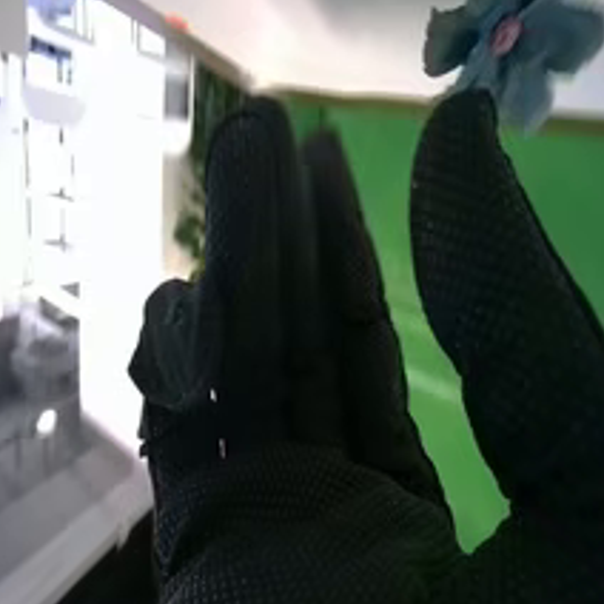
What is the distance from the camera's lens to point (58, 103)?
2325mm

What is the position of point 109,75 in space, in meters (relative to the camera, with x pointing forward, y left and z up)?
(2.510, 1.524, 1.010)

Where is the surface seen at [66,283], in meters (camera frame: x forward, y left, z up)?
(3.525, 2.614, 0.116)

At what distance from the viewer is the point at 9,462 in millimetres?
2845

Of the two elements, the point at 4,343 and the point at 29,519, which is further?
the point at 4,343

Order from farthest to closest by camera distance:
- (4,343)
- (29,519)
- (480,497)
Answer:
(4,343) > (29,519) > (480,497)

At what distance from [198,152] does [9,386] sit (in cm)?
271.4

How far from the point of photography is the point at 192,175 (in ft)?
8.620

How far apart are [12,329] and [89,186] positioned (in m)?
1.771

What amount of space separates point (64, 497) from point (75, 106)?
179.8 centimetres

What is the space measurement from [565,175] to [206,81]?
2.312 metres

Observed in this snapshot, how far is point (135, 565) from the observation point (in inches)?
104.74

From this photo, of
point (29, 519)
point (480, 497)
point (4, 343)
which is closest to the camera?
point (480, 497)

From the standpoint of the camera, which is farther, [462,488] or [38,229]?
[38,229]

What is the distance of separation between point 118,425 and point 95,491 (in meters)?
0.344

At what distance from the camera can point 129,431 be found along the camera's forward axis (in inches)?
112.47

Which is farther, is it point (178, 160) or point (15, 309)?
point (15, 309)

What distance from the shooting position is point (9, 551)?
2.312 m

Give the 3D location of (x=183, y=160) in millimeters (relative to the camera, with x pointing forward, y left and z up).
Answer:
(2559, 947, 636)

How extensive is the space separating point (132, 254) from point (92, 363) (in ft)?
2.616

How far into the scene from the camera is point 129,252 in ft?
8.769

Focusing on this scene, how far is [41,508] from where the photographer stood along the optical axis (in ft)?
8.454

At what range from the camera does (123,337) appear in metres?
2.786
